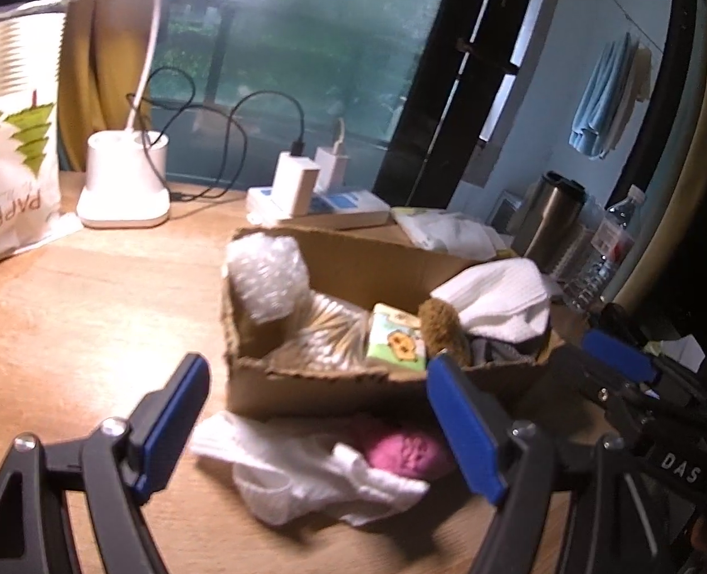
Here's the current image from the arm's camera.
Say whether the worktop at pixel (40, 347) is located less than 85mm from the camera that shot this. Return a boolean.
False

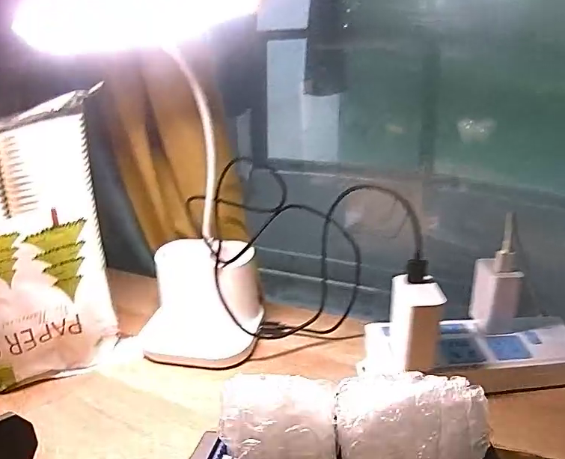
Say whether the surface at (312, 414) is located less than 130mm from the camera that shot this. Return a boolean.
True

